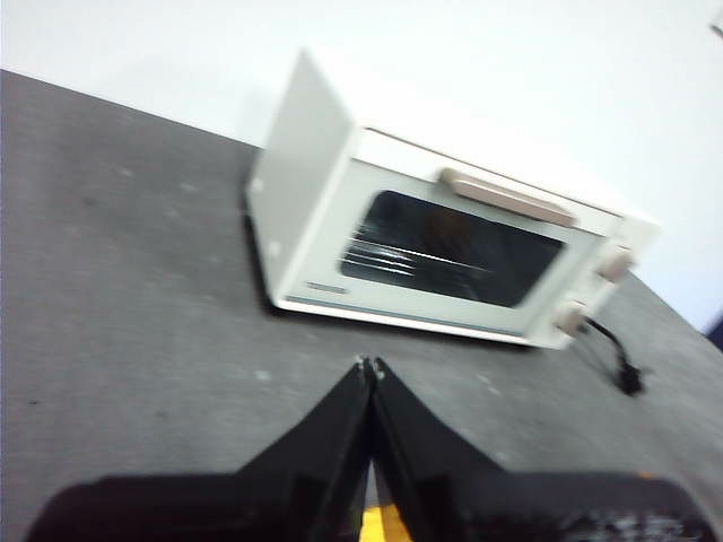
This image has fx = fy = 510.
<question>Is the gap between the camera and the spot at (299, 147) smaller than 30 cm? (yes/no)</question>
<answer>no</answer>
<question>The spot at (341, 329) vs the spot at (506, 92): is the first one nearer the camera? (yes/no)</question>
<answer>yes</answer>
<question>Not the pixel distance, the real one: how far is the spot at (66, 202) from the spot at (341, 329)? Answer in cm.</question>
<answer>28 cm</answer>
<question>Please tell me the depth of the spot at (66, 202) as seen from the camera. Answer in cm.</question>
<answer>48 cm</answer>
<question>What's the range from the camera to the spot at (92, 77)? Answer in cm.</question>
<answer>67 cm</answer>
